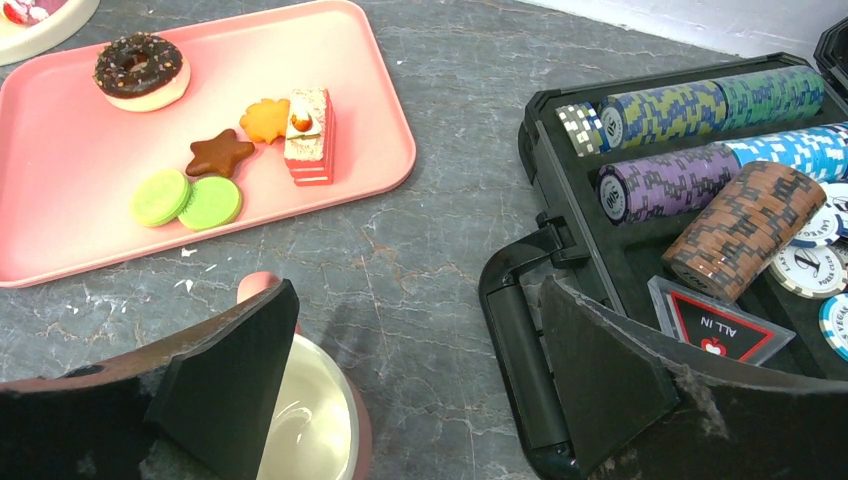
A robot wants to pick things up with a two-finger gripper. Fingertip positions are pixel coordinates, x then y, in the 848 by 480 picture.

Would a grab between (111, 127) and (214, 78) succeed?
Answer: No

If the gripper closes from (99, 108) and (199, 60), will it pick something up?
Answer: Yes

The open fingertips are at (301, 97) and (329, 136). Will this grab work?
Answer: No

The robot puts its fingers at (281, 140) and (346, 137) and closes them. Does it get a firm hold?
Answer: Yes

